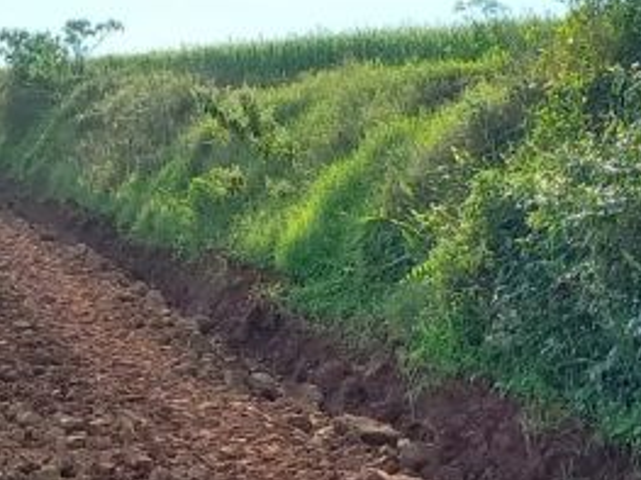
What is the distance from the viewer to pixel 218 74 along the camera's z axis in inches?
976

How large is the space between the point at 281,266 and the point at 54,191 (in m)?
10.5

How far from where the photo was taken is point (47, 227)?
15875mm

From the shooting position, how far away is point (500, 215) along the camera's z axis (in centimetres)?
729

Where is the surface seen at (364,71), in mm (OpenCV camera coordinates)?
(500, -1974, 15246)

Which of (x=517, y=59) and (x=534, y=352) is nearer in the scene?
(x=534, y=352)

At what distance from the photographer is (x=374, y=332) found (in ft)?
26.2

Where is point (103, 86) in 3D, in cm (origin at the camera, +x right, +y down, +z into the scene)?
(-412, -293, 2420)

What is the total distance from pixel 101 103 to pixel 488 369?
16391 millimetres

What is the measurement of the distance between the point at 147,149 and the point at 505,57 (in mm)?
7410

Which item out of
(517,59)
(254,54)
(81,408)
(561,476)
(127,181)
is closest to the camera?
(561,476)

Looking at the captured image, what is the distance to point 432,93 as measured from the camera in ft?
39.6

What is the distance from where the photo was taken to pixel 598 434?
5717mm

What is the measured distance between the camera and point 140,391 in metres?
7.26

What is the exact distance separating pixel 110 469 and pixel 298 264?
13.8 ft

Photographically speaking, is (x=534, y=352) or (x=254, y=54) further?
(x=254, y=54)

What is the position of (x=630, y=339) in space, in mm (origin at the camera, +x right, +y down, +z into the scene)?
(1313, 427, 5732)

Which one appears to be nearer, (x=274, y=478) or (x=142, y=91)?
(x=274, y=478)

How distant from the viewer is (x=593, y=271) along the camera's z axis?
607 centimetres

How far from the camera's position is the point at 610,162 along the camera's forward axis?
6618mm

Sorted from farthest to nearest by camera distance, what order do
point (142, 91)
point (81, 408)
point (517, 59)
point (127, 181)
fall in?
point (142, 91) > point (127, 181) > point (517, 59) > point (81, 408)

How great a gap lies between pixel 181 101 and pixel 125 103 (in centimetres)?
263

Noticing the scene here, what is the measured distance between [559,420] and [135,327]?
4.00m
